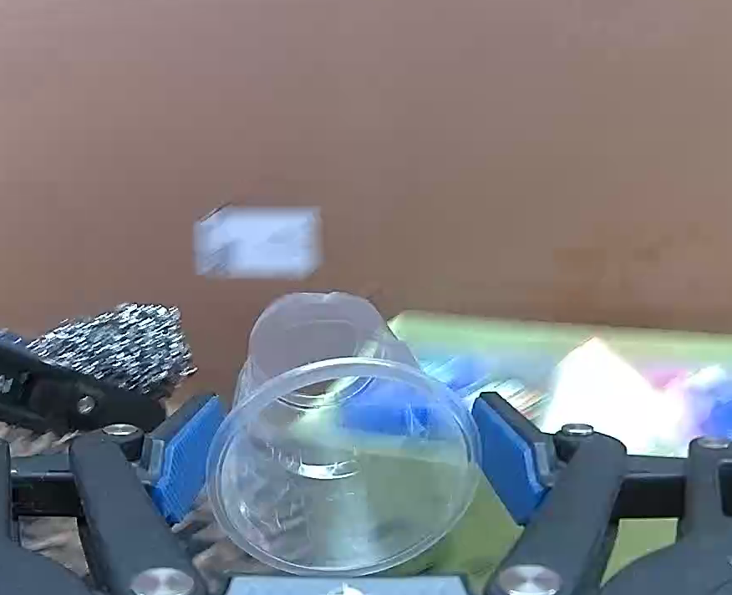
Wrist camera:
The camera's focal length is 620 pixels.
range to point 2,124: 43.7 cm
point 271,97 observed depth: 38.1 cm
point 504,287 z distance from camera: 38.5 cm
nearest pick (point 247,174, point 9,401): point 9,401
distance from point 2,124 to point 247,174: 23.3 cm
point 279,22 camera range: 36.6 cm
